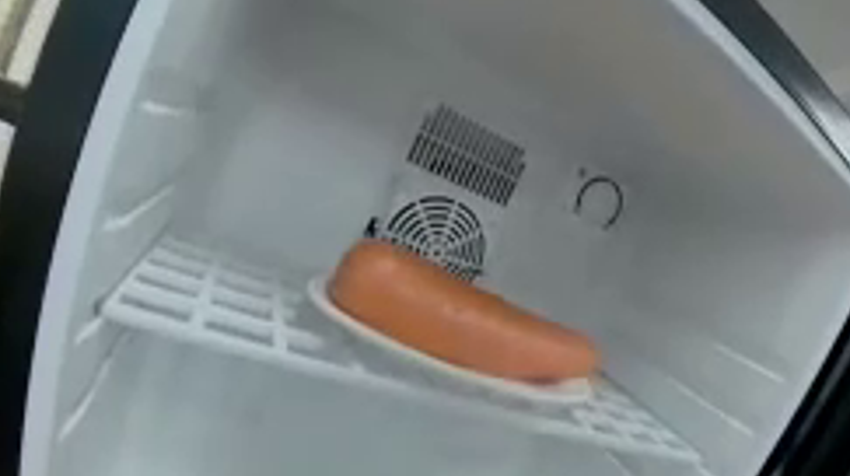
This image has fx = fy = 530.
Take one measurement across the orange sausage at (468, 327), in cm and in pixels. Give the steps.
Physical size ≈ 12.8 cm
Edges: (341, 267), (571, 377)
Size in the image = sqrt((571 - 341)^2 + (377 - 267)^2) = 255 px
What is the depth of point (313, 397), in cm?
36.9
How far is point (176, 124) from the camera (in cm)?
18.5
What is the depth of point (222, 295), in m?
0.223
